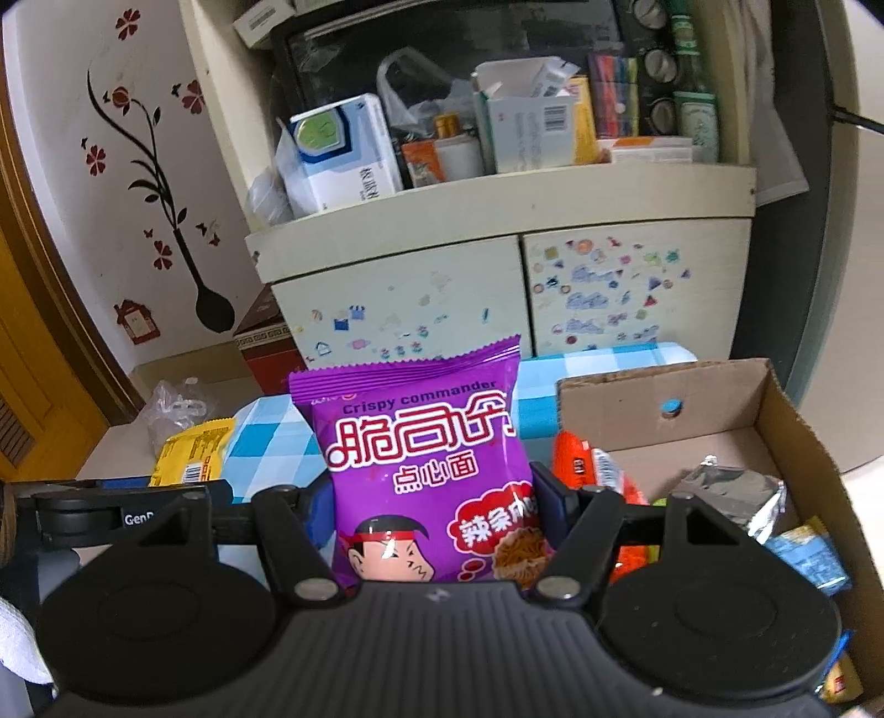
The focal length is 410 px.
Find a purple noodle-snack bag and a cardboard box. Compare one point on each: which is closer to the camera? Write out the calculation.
Purple noodle-snack bag: at (421, 449), depth ~ 11.9 cm
Cardboard box: at (735, 415), depth ~ 27.6 cm
Compare the depths: 11.9 < 27.6
Answer: purple noodle-snack bag
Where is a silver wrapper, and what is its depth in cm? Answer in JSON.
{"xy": [750, 497], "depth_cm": 19.2}
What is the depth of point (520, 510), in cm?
11.2
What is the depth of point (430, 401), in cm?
12.6
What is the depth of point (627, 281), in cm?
37.9
